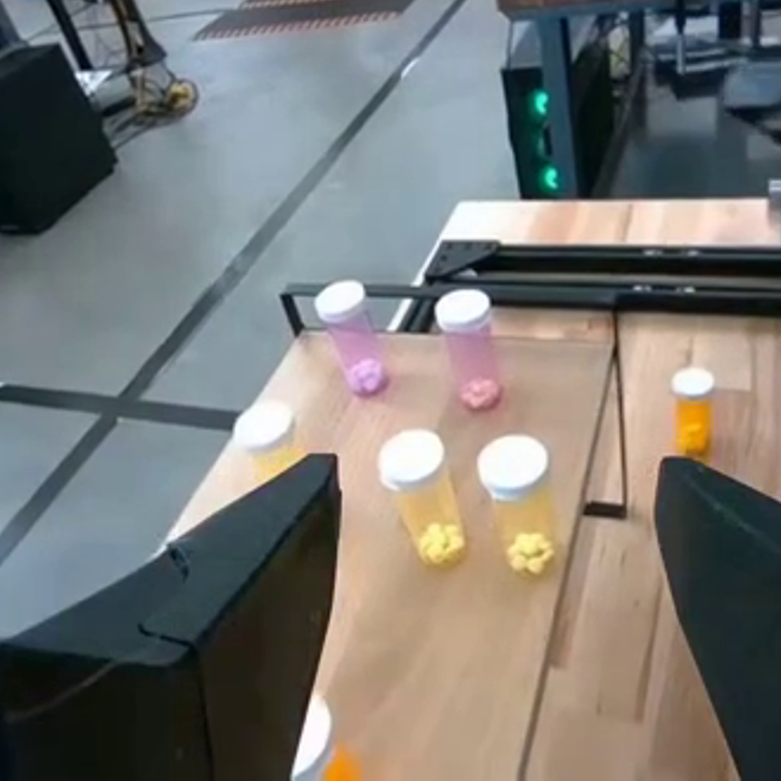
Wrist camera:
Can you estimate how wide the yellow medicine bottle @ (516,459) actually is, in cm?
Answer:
2.2 cm
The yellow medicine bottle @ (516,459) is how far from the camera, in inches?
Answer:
11.4 in
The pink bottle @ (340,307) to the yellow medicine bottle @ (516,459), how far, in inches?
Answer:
5.9 in
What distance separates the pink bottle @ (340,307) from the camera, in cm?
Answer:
39.7 cm
